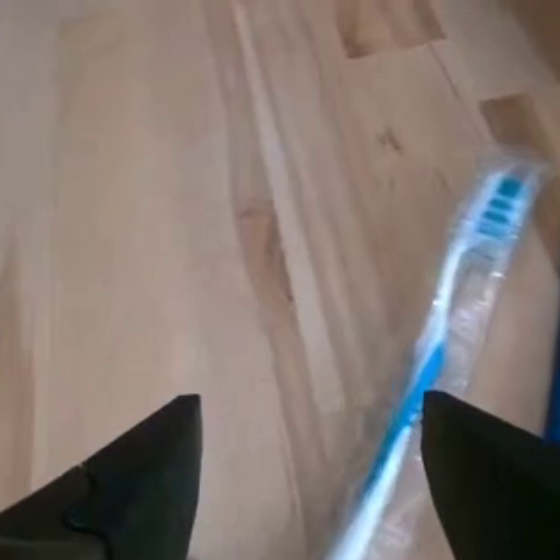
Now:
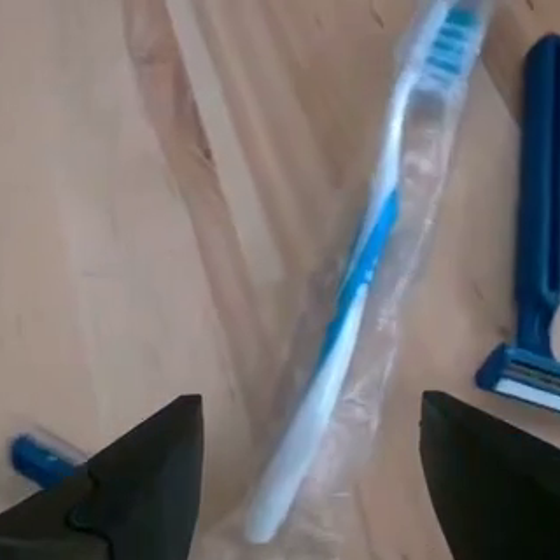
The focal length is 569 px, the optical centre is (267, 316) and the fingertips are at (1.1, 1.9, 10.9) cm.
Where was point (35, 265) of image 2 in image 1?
[150, 384]
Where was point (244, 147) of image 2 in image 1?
[319, 292]
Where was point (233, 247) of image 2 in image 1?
[305, 380]
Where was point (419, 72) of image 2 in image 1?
[470, 238]
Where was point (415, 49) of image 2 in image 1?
[468, 219]
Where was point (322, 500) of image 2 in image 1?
out of view
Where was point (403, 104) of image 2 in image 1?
[454, 264]
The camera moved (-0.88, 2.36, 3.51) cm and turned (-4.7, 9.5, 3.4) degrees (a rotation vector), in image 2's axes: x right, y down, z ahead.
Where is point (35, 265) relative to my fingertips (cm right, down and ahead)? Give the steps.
Match in image 1: (150, 384)
Lens distortion: small
With the camera's turn undone = (150, 384) rotated by (4.7, -9.5, -3.4) degrees = (52, 349)
Disparity in y = 349 - 265 = 84 px
Pixels from centre = 349 - 316 = 33 px
Depth = (focal length * move down - pixels from centre * move ahead) / disparity = (569 * 2.36 - 33 * 3.51) / 84 = (1342.84 - 115.83) / 84 = 1227.01 / 84 = 14.6 cm
Right of the camera = (x - centre x) * depth / focal length = (35 - 267) * 14.6 / 569 = -6.0 cm
Down from the camera = (y - centre y) * depth / focal length = (265 - 316) * 14.6 / 569 = -1.3 cm
From the fingertips = (right, down, depth) - fingertips = (-6.0, -1.3, 14.6) - (1.1, 1.9, 10.9) = (-7.1, -3.2, 3.7) cm
Would closing now pinch that exact spot? no
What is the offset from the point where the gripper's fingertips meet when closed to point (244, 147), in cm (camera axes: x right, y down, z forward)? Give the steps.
Match in image 1: (319, 292)
Lens distortion: small
With the camera's turn undone = (319, 292) rotated by (4.7, -9.5, -3.4) degrees = (222, 245)
Disparity in y = 245 - 147 = 98 px
Pixels from centre = 245 - 316 = -71 px
Depth = (focal length * move down - pixels from centre * move ahead) / disparity = (569 * 2.36 - (-71) * 3.51) / 98 = (1342.84 - (-249.21)) / 98 = 1592.05 / 98 = 16.2 cm
Right of the camera = (x - centre x) * depth / focal length = (244 - 267) * 16.2 / 569 = -0.7 cm
Down from the camera = (y - centre y) * depth / focal length = (147 - 316) * 16.2 / 569 = -4.8 cm
From the fingertips = (right, down, depth) - fingertips = (-0.7, -4.8, 16.2) - (1.1, 1.9, 10.9) = (-1.8, -6.7, 5.3) cm
Would closing now pinch that exact spot? no
